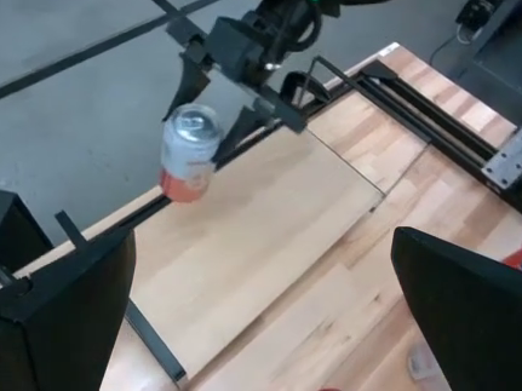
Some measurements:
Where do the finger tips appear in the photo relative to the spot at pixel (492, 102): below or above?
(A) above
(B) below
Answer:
(B)
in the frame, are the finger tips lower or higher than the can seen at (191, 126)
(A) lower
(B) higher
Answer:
(A)
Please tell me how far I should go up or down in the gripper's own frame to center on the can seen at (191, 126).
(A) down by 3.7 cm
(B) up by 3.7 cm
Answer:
(A)
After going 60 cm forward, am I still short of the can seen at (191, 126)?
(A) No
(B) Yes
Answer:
(A)
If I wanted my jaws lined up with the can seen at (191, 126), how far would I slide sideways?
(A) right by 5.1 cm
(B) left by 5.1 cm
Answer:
(B)
